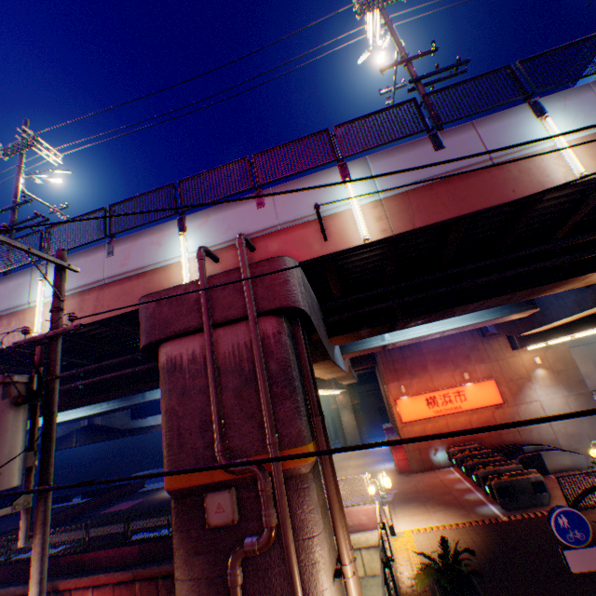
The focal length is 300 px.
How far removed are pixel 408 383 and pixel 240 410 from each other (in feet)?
59.6

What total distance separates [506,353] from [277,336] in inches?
815

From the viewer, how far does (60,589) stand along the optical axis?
14.8 m

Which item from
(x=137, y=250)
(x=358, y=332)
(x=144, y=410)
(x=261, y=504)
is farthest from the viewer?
(x=144, y=410)

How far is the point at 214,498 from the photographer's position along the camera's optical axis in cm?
582

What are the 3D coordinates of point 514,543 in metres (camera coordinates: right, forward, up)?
(7.20, 9.91, -8.16)

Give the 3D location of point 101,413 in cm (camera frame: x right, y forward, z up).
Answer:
(-1217, 1841, -710)

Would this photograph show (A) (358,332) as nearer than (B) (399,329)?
Yes

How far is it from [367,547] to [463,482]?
276 inches

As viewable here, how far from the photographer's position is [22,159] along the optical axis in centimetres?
1283

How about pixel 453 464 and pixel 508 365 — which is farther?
pixel 508 365

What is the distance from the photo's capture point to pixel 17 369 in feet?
36.7

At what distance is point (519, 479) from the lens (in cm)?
1240

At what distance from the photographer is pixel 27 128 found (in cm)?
1333

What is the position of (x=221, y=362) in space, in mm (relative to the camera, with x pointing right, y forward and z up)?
(-1734, 6727, -1461)

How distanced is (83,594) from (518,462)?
21961mm

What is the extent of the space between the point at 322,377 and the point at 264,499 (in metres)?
11.3

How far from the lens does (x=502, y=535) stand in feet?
34.4

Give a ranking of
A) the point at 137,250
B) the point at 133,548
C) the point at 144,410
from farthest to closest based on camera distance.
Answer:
1. the point at 144,410
2. the point at 133,548
3. the point at 137,250

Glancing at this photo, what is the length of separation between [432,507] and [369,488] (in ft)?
12.7

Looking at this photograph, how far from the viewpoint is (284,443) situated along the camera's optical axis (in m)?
5.95

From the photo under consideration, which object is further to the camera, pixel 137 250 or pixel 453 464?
pixel 453 464

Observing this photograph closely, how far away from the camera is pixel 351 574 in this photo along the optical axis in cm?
552
